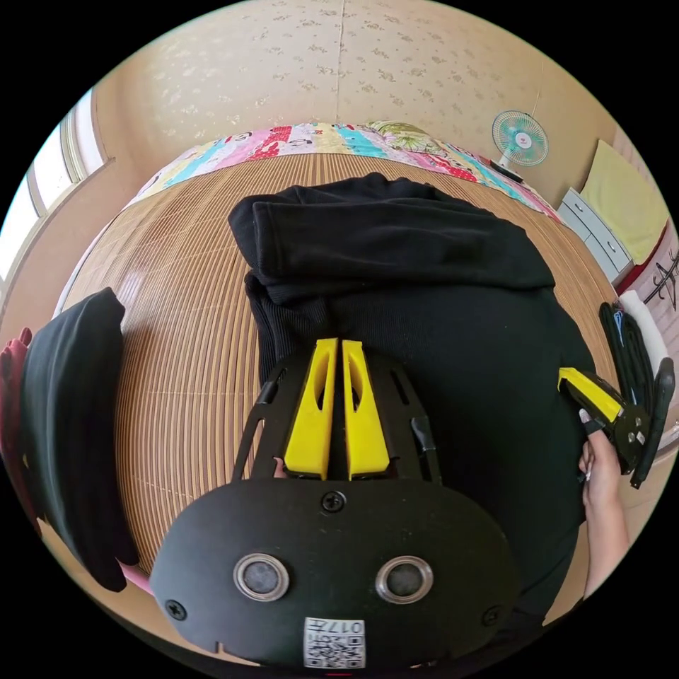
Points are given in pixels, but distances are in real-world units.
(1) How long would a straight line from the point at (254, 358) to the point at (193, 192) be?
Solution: 63.6 cm
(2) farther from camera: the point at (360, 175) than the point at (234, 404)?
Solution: yes
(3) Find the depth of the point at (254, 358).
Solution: 20.2 cm
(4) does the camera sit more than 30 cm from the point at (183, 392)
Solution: no
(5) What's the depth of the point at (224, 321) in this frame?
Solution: 22.2 cm
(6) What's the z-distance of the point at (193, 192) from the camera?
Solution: 39.9 cm
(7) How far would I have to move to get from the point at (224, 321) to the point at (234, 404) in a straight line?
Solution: 10.4 cm
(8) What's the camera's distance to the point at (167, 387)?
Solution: 18.3 cm
